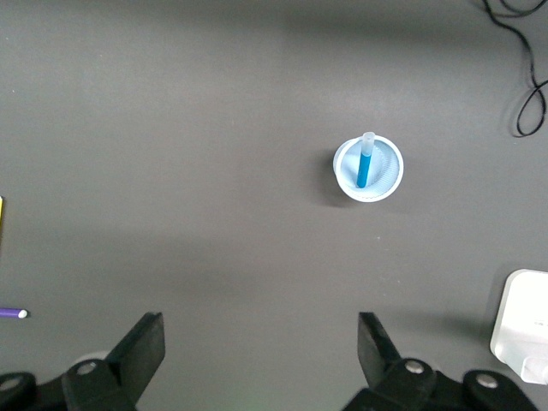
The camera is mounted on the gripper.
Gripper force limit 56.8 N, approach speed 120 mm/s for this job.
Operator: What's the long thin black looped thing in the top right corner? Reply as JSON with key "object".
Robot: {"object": "cable"}
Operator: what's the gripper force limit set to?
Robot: The gripper force limit is 56.8 N.
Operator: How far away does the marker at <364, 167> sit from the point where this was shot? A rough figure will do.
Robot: 476 millimeters
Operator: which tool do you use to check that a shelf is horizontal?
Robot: A spirit level
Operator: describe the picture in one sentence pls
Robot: A wrist-camera view of a plain grey surface with a small white round container holding a blue item, a black cable at top right, a white plastic object at right, a purple item at the left edge, and black gripper parts along the bottom.
